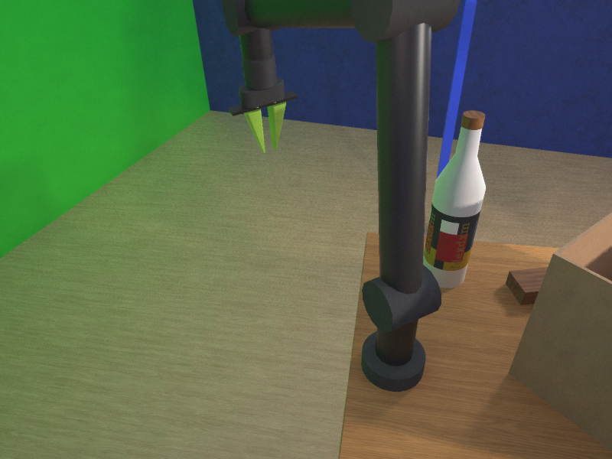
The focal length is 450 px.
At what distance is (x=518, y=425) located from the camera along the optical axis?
0.579m

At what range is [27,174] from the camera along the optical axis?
2.442m

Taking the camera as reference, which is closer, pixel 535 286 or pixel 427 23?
pixel 427 23

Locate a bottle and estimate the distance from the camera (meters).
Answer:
(456, 207), 0.691 meters

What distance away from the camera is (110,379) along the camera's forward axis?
1749 mm

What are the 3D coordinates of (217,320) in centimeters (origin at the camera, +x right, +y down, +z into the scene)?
(-38.8, 39.8, 198.0)

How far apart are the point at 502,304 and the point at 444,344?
0.140 metres

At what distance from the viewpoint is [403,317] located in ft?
1.777

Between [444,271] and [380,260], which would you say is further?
[444,271]

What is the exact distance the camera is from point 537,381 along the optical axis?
1.980 feet

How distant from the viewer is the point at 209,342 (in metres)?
1.881

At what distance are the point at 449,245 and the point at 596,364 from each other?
26.9cm

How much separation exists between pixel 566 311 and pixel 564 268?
0.188ft

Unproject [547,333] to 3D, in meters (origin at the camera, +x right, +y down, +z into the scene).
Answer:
(0.300, 0.129, 0.561)

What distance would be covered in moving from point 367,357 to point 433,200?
0.894 ft

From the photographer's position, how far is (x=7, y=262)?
235.0 cm

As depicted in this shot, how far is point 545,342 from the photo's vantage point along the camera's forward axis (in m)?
0.569

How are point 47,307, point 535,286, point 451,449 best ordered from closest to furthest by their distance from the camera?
1. point 451,449
2. point 535,286
3. point 47,307
